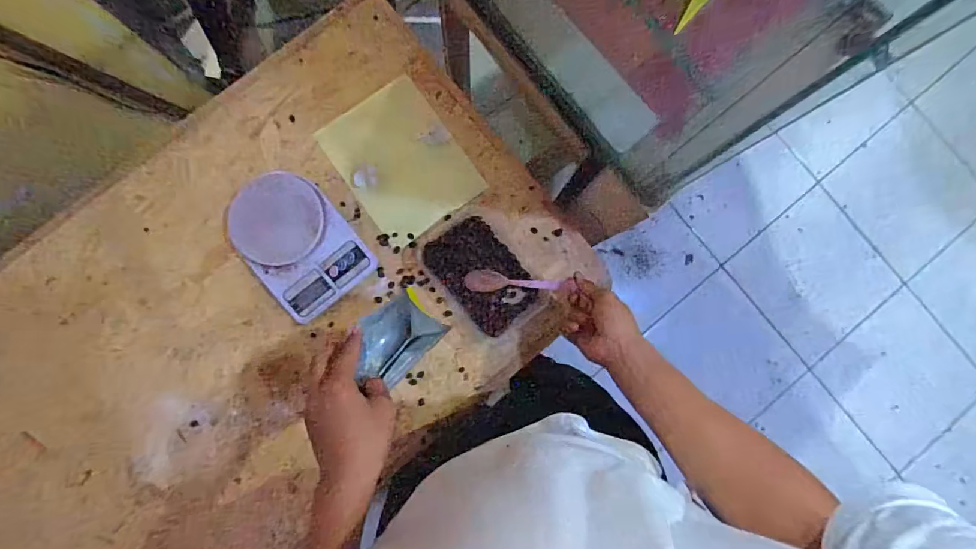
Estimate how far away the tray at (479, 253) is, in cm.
66.6
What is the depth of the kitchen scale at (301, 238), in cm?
65.3
